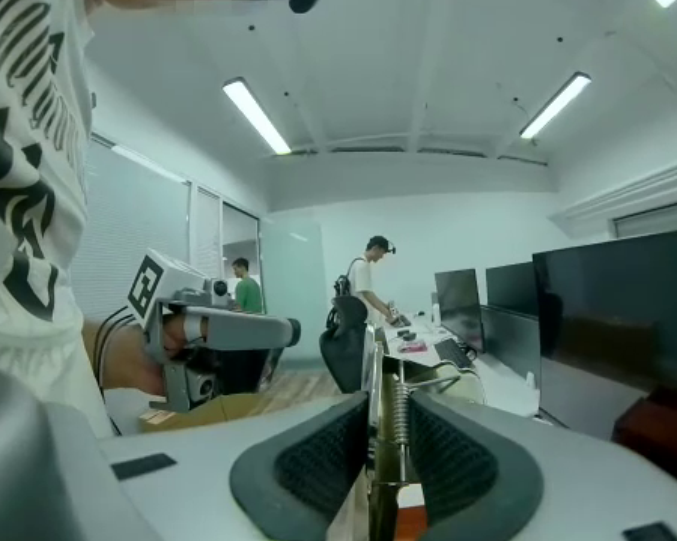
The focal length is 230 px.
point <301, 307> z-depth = 11 feet
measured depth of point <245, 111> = 6 feet
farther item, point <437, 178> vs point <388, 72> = Point <437, 178>
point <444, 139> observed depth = 10 feet
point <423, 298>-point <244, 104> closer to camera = Point <244, 104>
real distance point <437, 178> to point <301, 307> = 10 feet
